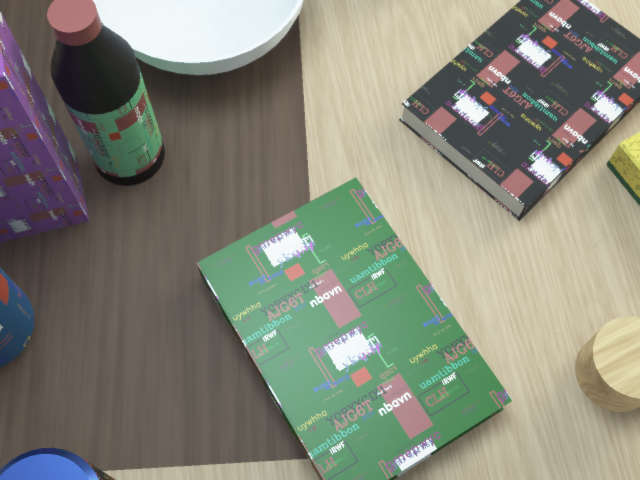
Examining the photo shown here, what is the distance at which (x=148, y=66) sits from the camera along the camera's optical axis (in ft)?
2.298

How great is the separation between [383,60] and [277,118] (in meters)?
0.106

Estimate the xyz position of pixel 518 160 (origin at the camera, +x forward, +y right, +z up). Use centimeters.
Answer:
(63.9, 15.3, 6.1)

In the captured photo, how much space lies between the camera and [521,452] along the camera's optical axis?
0.574m

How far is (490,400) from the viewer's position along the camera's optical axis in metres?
0.560

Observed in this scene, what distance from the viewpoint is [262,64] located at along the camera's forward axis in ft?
2.304

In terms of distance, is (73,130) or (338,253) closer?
(338,253)

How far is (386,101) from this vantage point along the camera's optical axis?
27.11 inches

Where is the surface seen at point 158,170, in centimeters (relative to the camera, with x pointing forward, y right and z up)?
(66.0, -12.9, 5.5)

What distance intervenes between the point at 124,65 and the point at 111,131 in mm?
56

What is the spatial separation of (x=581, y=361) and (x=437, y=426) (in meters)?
0.117

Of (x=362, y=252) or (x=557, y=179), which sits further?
(x=557, y=179)

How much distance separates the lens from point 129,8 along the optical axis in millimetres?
703

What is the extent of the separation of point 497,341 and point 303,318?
0.144 metres

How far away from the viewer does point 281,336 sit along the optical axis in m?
0.577

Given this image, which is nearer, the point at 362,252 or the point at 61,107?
the point at 362,252

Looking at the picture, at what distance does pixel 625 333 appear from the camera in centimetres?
56.5

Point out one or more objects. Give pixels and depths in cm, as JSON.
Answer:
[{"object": "book", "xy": [351, 338], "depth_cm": 57.7}]
